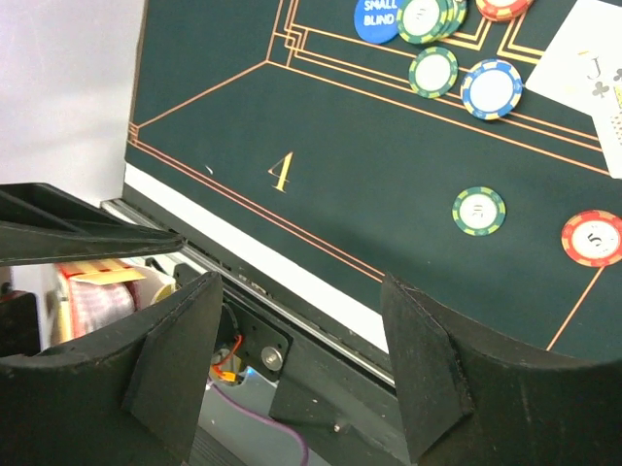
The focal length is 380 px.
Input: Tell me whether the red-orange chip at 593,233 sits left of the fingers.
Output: No
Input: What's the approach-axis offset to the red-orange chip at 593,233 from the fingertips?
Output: Approximately 90 mm
